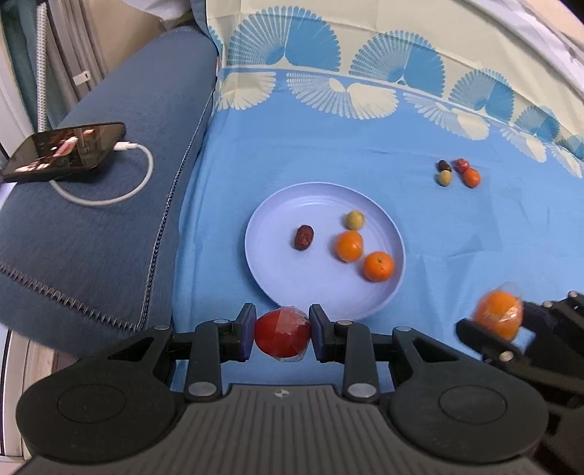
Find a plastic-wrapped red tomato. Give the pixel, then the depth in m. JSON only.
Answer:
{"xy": [281, 335], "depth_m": 0.126}

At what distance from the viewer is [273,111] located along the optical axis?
524 mm

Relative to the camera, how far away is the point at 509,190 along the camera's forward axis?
1.431 ft

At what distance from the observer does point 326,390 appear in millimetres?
60

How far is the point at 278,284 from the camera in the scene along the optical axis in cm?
31.5

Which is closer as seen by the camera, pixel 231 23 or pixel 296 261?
pixel 296 261

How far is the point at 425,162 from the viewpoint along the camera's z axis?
0.46m

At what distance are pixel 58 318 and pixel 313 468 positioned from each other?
0.703 ft

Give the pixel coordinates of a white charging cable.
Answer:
(108, 202)

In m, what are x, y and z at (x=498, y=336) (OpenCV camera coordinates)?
(0.128, 0.055, 0.118)

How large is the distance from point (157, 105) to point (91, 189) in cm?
17.6

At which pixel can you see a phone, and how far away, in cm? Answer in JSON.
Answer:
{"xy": [63, 151], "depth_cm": 19.6}

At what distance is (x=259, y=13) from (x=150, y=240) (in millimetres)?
546

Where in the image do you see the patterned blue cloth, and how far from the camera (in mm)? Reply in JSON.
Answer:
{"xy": [474, 234], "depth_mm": 372}

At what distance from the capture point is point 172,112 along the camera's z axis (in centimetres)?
33.4

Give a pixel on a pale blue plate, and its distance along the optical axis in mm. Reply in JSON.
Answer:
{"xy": [277, 277], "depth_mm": 319}

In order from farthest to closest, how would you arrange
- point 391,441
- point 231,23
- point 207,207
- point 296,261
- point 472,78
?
point 472,78 → point 231,23 → point 207,207 → point 296,261 → point 391,441

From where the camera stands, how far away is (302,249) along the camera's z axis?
33.8 cm

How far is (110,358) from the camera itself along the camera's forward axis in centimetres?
6.6

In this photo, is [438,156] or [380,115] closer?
[438,156]

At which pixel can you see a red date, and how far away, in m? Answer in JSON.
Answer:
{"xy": [303, 238], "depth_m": 0.336}

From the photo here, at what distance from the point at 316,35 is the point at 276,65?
122mm

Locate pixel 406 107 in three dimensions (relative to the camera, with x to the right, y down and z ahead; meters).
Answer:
(0.301, -0.335, 0.558)
